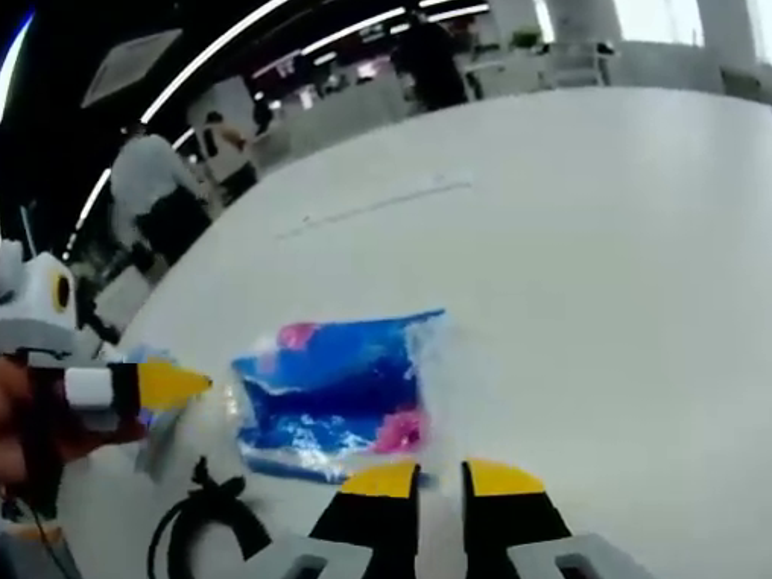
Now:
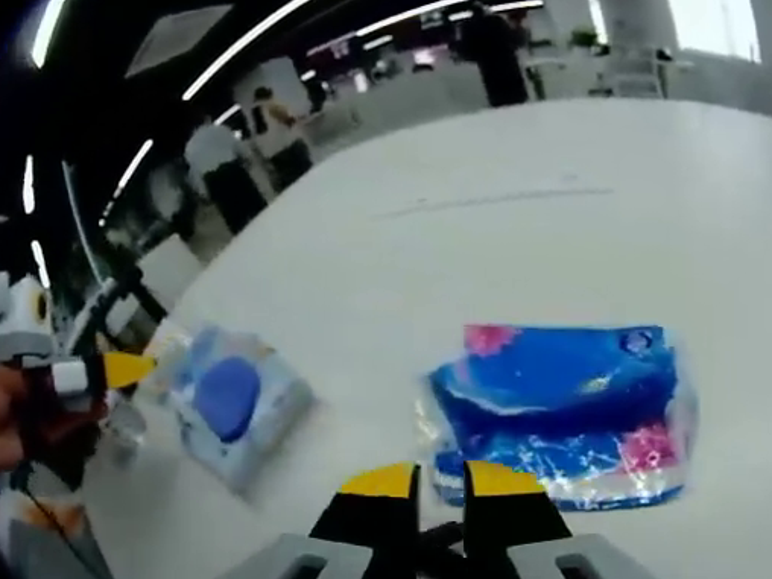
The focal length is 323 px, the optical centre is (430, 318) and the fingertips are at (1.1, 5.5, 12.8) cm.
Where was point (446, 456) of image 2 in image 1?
[247, 431]
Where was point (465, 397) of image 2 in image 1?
[253, 380]
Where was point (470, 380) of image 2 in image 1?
[274, 369]
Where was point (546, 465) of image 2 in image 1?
[309, 440]
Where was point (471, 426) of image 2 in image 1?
[269, 407]
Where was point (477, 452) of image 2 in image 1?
[271, 429]
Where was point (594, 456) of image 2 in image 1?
[351, 434]
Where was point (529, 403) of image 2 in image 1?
[294, 384]
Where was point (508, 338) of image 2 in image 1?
[311, 333]
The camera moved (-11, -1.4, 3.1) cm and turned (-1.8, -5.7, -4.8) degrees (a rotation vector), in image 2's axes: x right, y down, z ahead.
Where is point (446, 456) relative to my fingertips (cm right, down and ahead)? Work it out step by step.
Match in image 1: (247, 431)
Lens distortion: too large to triangulate
Estimated depth ≈ 15.2 cm
Right of the camera ≈ 0.8 cm
Down from the camera ≈ 7.0 cm
Offset = (right, down, depth) − fingertips = (0.8, 7.0, 15.2) − (1.1, 5.5, 12.8) = (-0.3, 1.5, 2.4) cm
Between the fingers? no
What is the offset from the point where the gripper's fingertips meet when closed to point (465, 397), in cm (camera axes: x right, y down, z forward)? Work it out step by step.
Match in image 1: (253, 380)
Lens distortion: too large to triangulate
Estimated depth ≈ 15.4 cm
Right of the camera = (x − centre x) × depth / focal length = (465 − 430) × 15.4 / 323 = 1.7 cm
Down from the camera = (y − centre y) × depth / focal length = (397 − 318) × 15.4 / 323 = 3.8 cm
Offset = (right, down, depth) − fingertips = (1.7, 3.8, 15.4) − (1.1, 5.5, 12.8) = (0.6, -1.7, 2.6) cm
Between the fingers? no
